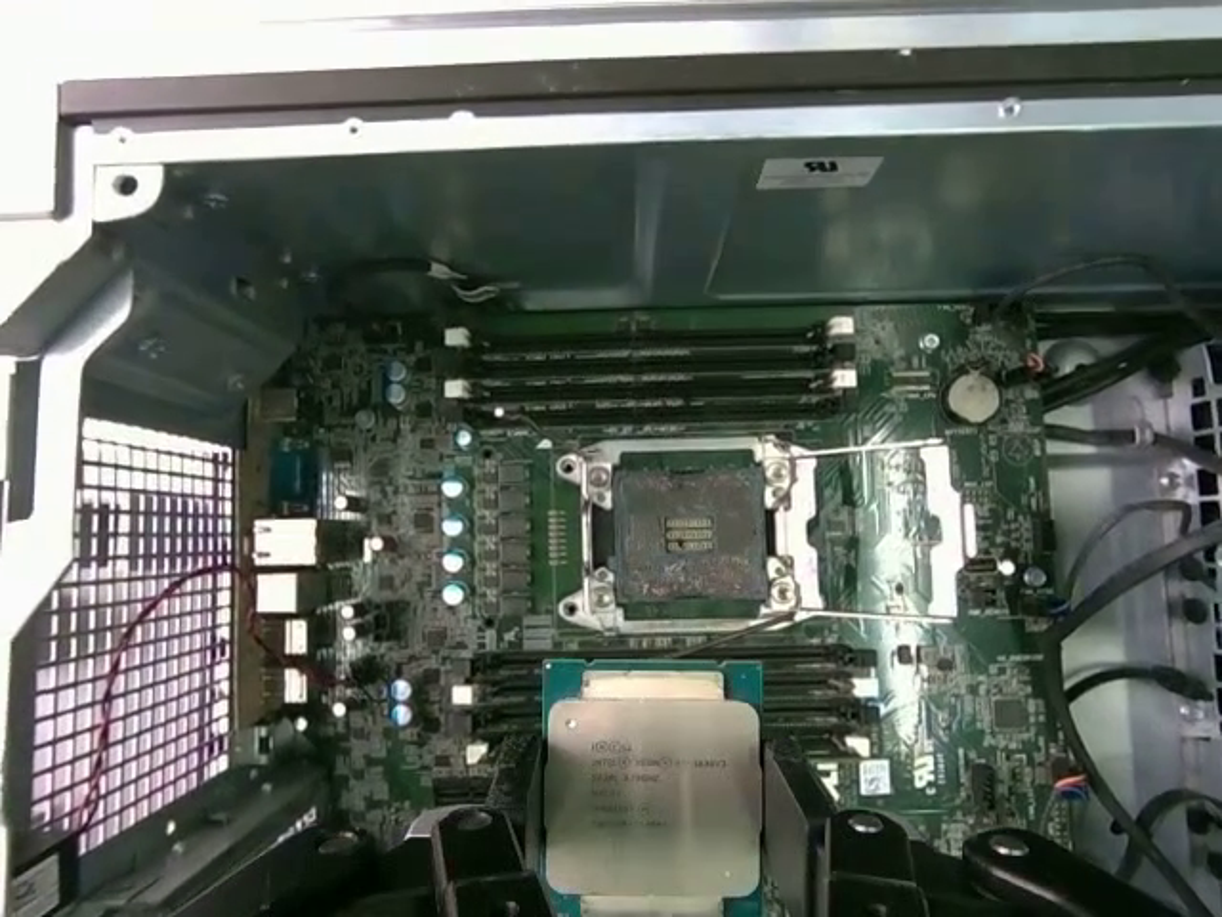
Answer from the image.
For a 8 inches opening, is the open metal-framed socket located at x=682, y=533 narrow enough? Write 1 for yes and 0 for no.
1
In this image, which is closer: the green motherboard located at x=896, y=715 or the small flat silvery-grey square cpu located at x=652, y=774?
the small flat silvery-grey square cpu
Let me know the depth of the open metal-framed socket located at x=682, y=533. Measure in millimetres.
about 297 millimetres
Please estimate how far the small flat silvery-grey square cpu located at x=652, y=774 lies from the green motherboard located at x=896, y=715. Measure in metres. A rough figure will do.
about 0.18 metres
